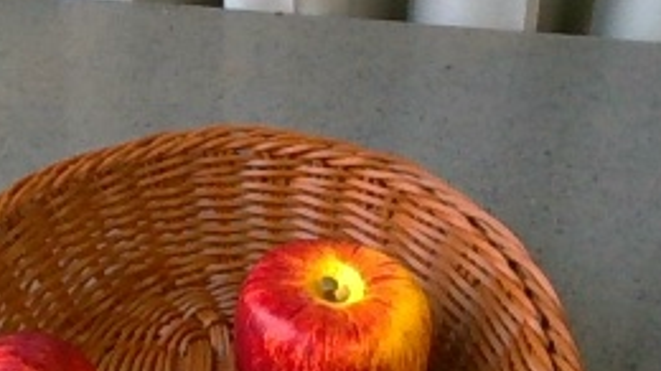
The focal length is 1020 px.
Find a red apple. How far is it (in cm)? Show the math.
Position in the image: (331, 311)
Opposite edges: (235, 320), (430, 323)
Span in pixels = √((430 - 235)² + (323 - 320)²) = 195 px
Physical span ≈ 6.6 cm
Distance from the camera = focal length × physical span / span in pixels = 1020 × 6.6 / 195 = 34.5 cm
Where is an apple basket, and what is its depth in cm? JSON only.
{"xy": [120, 250], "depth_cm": 43.6}
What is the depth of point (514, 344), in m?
0.350
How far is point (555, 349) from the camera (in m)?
0.333
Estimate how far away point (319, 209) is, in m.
0.439
